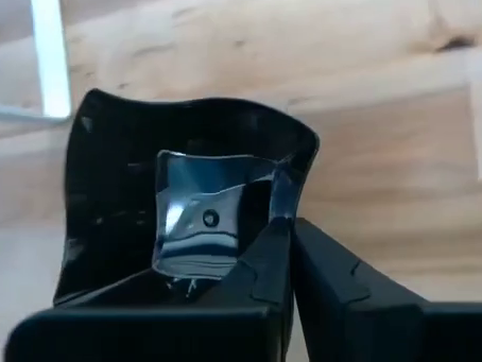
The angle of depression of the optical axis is 70 deg.
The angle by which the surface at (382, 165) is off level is 0 deg.
